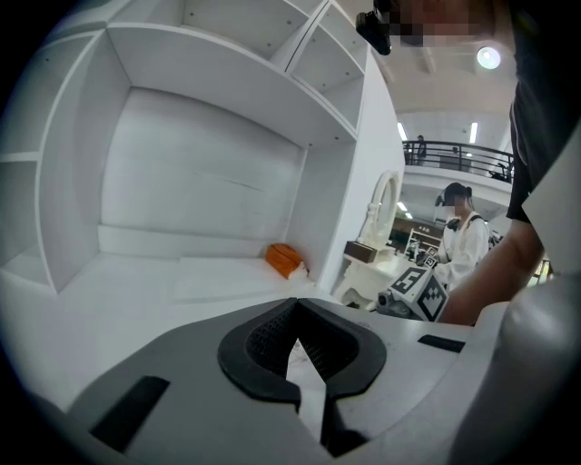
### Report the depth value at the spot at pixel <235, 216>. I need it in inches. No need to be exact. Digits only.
18

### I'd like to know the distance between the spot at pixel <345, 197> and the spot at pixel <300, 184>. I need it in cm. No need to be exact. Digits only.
22

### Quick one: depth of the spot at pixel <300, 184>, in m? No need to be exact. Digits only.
0.56

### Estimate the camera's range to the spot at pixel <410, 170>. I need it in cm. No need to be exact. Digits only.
255

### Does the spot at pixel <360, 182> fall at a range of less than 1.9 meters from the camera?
Yes.

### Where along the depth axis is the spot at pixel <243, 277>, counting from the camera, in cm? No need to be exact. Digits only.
38

